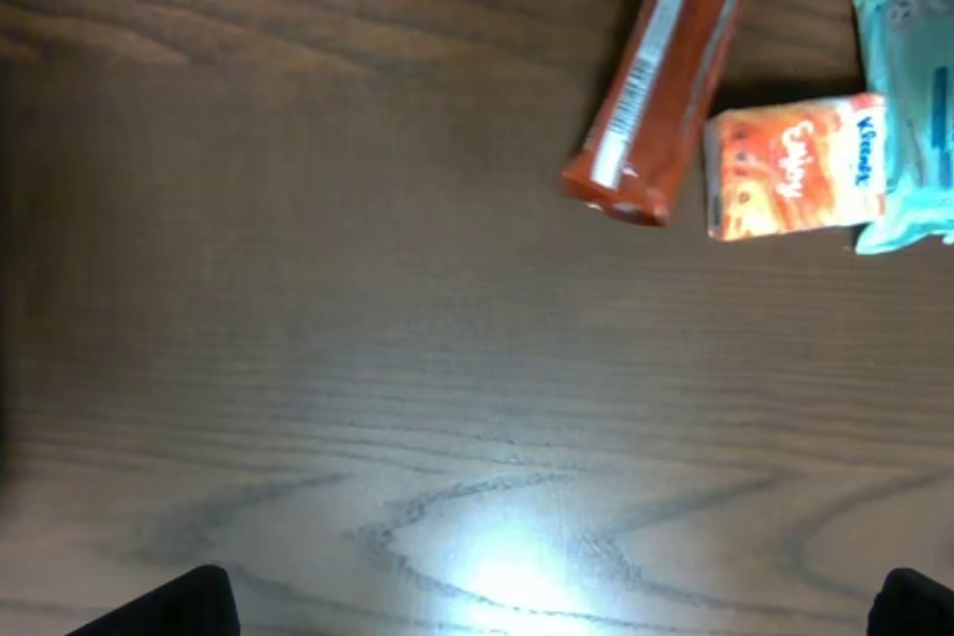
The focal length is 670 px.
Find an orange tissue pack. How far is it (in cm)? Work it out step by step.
Location: (795, 154)
Endpoints: (707, 179), (884, 156)
Apparent size = sqrt((884 - 707)^2 + (179 - 156)^2) = 178 px
Actual size ≈ 7.5 cm
Depth = focal length * actual size / apparent size = 670 * 7.5 / 178 = 28.2 cm
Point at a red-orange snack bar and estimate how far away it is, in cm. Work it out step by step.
Location: (624, 173)
Endpoints: (613, 83), (703, 119)
Apparent size = sqrt((703 - 613)^2 + (119 - 83)^2) = 97 px
Actual size ≈ 4.0 cm
Depth = focal length * actual size / apparent size = 670 * 4.0 / 97 = 27.6 cm
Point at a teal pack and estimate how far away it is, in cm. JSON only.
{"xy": [918, 31], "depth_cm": 28.2}
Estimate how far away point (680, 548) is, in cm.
33.5
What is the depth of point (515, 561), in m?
0.330
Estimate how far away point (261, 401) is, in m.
0.308
